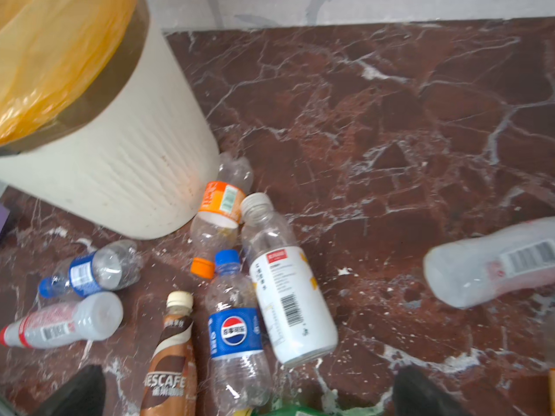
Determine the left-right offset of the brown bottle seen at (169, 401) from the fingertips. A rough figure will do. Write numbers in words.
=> Eight centimetres to the left.
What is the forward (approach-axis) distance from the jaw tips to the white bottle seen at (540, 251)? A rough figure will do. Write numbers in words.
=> Fifteen centimetres.
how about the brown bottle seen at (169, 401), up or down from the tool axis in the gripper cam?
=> Down.
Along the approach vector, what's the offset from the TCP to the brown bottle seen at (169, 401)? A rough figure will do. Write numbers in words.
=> Thirteen centimetres.
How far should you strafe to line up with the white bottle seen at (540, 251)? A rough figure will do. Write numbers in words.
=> Twenty-five centimetres to the right.
